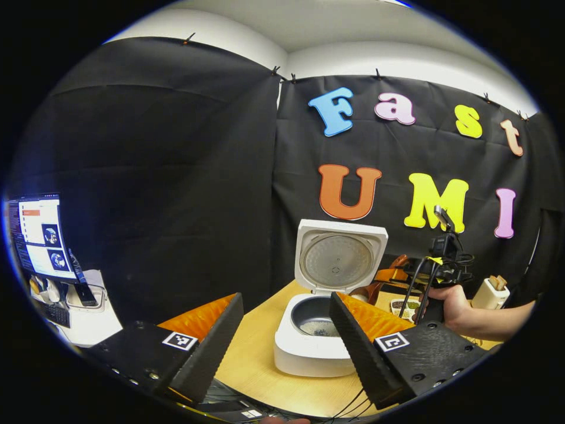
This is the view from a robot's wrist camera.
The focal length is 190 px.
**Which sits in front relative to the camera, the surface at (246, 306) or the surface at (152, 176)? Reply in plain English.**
Checking the surface at (246, 306) against the surface at (152, 176), the one with less depth is the surface at (152, 176).

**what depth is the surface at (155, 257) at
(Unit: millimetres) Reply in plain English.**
The camera is separated from the surface at (155, 257) by 577 millimetres.

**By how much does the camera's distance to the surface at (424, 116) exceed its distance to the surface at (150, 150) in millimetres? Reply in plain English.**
The additional distance from the camera to the surface at (424, 116), beyond the surface at (150, 150), is 104 millimetres.

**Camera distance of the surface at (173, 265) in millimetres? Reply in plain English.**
The surface at (173, 265) sits 633 millimetres from the camera.

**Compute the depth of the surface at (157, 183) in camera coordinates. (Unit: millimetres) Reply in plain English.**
The surface at (157, 183) sits 563 millimetres from the camera.

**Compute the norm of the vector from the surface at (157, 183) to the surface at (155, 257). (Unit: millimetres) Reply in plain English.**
Measured in 3D, the distance from the surface at (157, 183) to the surface at (155, 257) is 309 millimetres.

